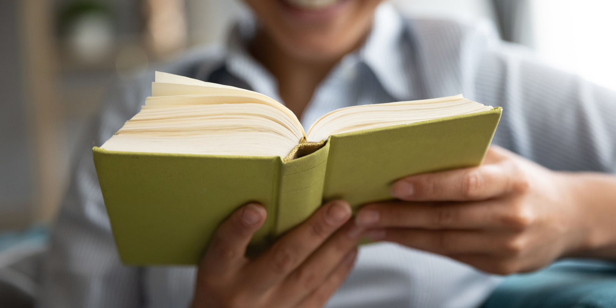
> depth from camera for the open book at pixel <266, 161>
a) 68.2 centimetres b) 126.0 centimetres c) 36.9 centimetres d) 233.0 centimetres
c)
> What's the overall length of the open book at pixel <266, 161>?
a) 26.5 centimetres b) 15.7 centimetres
a)
